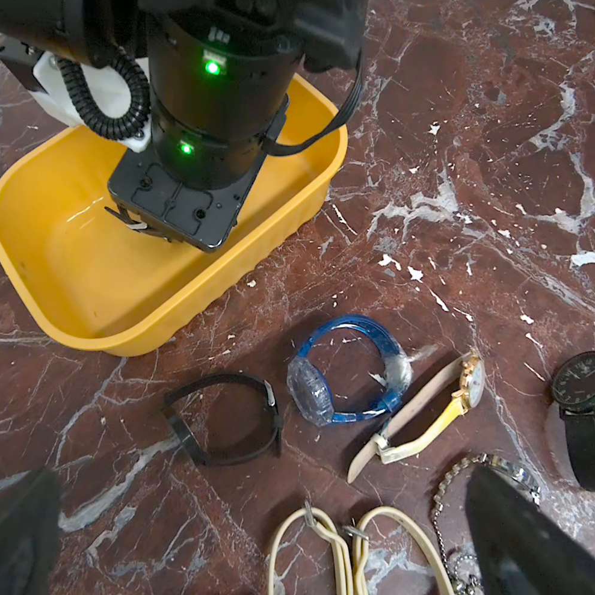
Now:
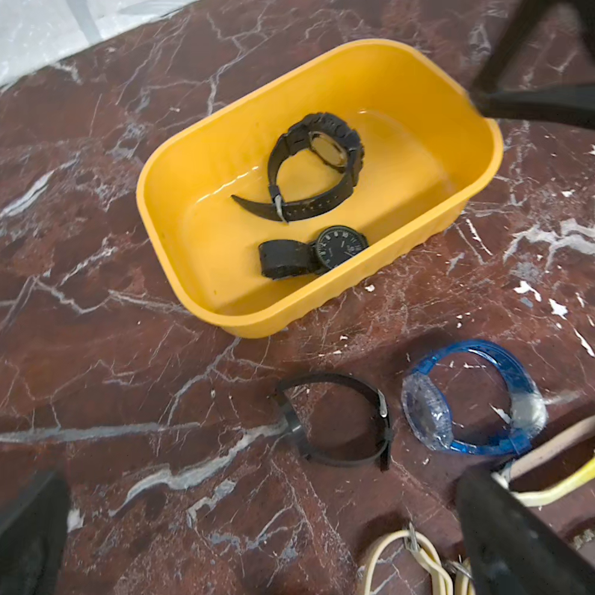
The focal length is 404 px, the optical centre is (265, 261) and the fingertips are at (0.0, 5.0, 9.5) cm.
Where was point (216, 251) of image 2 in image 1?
[95, 271]
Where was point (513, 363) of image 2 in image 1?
[381, 330]
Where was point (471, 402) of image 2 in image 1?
[352, 373]
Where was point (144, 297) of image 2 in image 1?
[15, 334]
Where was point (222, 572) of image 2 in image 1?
out of view
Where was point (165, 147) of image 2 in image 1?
[15, 170]
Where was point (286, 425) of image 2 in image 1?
[178, 437]
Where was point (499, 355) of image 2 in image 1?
[369, 326]
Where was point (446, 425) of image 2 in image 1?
[325, 400]
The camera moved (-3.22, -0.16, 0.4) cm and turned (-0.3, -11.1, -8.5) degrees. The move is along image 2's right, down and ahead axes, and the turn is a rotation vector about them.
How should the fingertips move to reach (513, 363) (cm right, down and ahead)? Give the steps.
Same point in image 1: (381, 330)
Lens distortion: small
With the camera's turn undone = (381, 330) rotated by (0.3, 11.1, 8.5) degrees = (459, 357)
Disparity in x = 459 - 513 = -54 px
Pixels from centre = 459 - 265 = 194 px
Depth = (focal length * move right - pixels from centre * move ahead) / disparity = (404 * (-3.22) - 194 * 0.4) / (-54) = (-1300.88 - 77.6) / (-54) = -1378.48 / (-54) = 25.5 cm
Right of the camera: about 15.6 cm
Down from the camera: about 6.0 cm
From the fingertips = (right, down, depth) - fingertips = (15.6, 6.0, 25.5) - (0.0, 5.0, 9.5) = (15.6, 1.0, 16.0) cm
Would the fingertips close on that exact spot? no
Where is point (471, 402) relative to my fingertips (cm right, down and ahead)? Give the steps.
Same point in image 1: (352, 373)
Lens distortion: small
With the camera's turn undone = (352, 373) rotated by (0.3, 11.1, 8.5) degrees = (419, 396)
Disparity in x = 419 - 471 = -52 px
Pixels from centre = 419 - 265 = 154 px
Depth = (focal length * move right - pixels from centre * move ahead) / disparity = (404 * (-3.22) - 154 * 0.4) / (-52) = (-1300.88 - 61.6) / (-52) = -1362.48 / (-52) = 26.2 cm
Right of the camera: about 13.4 cm
Down from the camera: about 8.6 cm
From the fingertips = (right, down, depth) - fingertips = (13.4, 8.6, 26.2) - (0.0, 5.0, 9.5) = (13.4, 3.6, 16.7) cm
Would the fingertips close on that exact spot? no
